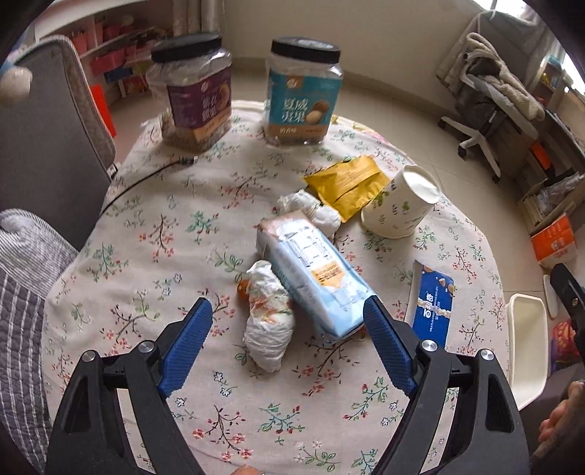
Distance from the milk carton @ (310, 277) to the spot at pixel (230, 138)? Somewhere around 10.0 inches.
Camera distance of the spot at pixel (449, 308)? I'd say 7.8 inches.
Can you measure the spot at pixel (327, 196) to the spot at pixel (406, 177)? Best guess: 3.7 inches.
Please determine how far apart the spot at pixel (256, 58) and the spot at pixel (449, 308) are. Just about 61.7 inches.
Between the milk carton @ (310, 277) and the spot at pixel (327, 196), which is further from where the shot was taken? The spot at pixel (327, 196) is more distant.
